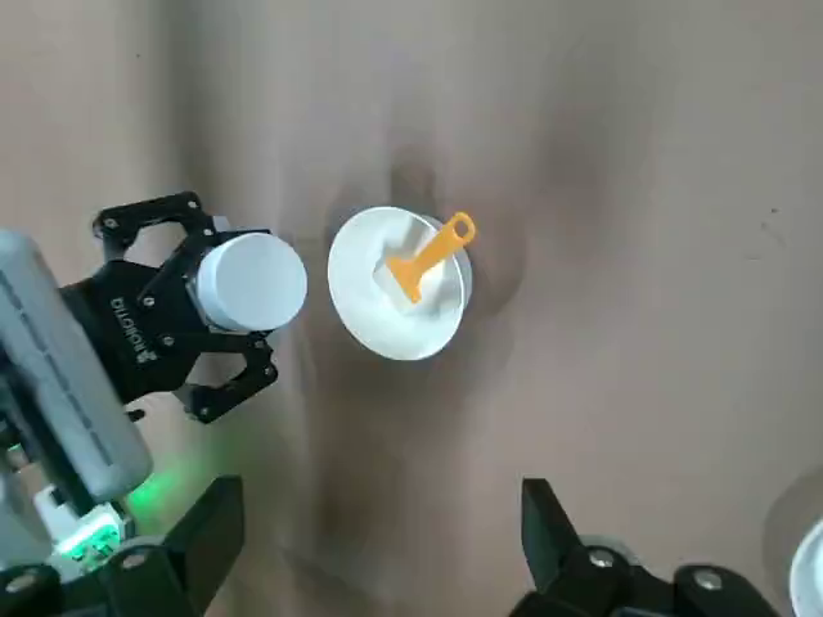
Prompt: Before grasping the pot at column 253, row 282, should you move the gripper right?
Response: no

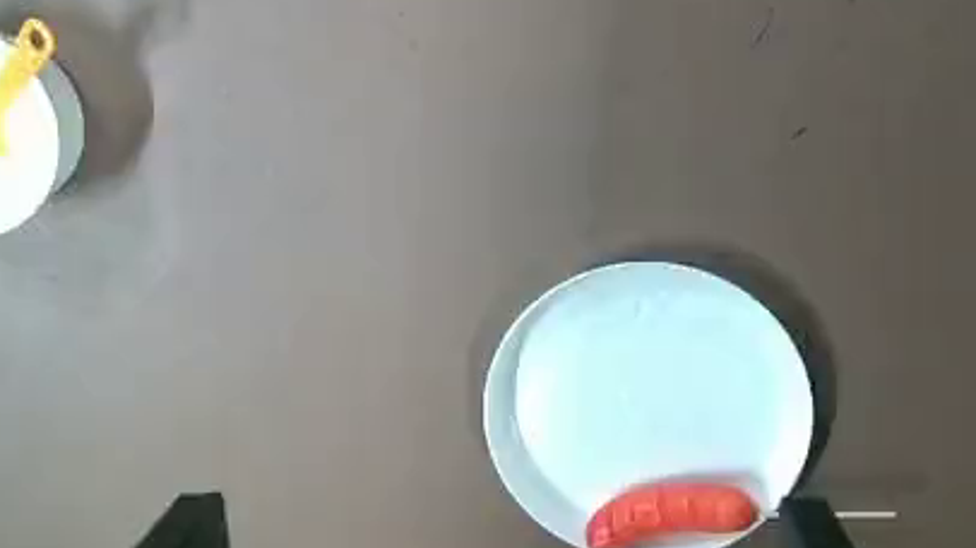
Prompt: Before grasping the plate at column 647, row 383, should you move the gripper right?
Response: yes

